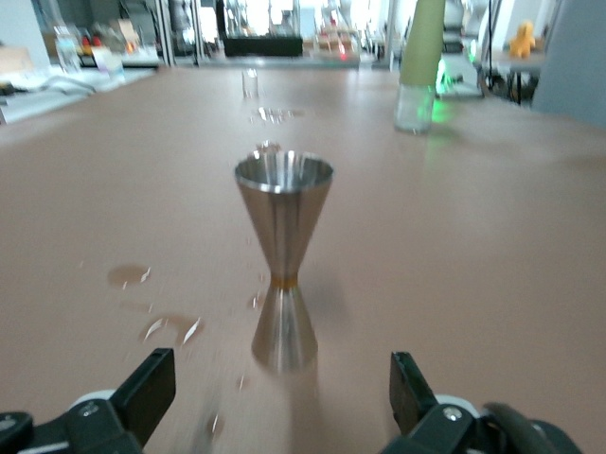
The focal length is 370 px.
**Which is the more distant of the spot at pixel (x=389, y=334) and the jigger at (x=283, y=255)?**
The spot at pixel (x=389, y=334).

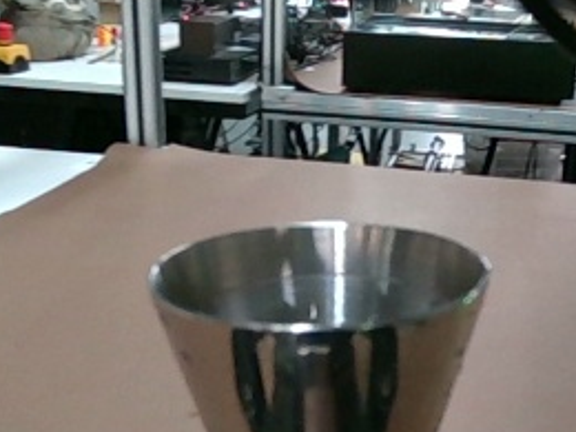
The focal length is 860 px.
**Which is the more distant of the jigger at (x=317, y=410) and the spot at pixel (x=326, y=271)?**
The spot at pixel (x=326, y=271).

